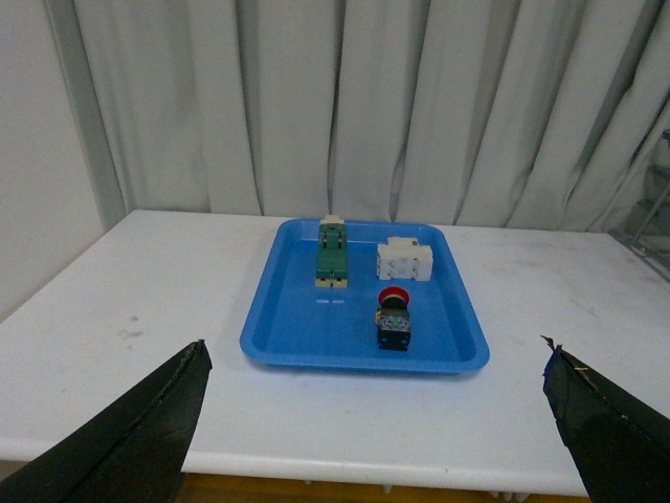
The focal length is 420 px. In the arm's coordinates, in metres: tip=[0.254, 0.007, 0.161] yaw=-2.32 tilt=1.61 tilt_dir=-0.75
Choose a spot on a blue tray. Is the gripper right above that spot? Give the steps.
Blue tray: at (284, 326)
Going straight down, the gripper lands: below the image
Gap right in the image ~ -0.057 m
Gap up in the image ~ 0.323 m
Image right, in the arm's axes = (cos(yaw), sin(yaw)) = (cos(-2.32), sin(-2.32)) = (-0.681, -0.732)
Image up, in the arm's axes = (-sin(yaw), cos(yaw)) = (0.732, -0.681)
Move = gap right * image right + gap up * image up = -0.057 * (-0.681, -0.732) + 0.323 * (0.732, -0.681) = (0.275, -0.178) m
New position = tip + move = (0.254, 0.007) + (0.275, -0.178) = (0.529, -0.171) m
Distance to move = sqrt(0.275**2 + (-0.178)**2) = 0.328 m
Lined up (within 0.02 m)? 0.328 >= 0.02, so no
